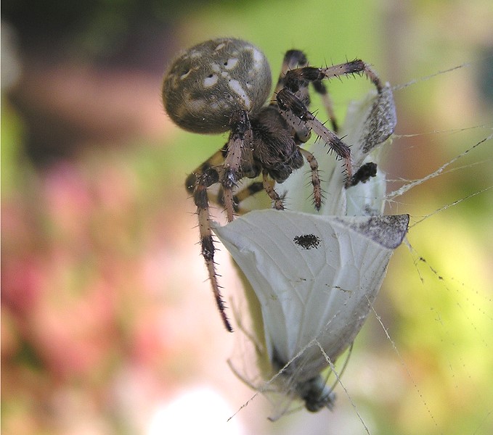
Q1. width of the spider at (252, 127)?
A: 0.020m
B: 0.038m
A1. A: 0.020m

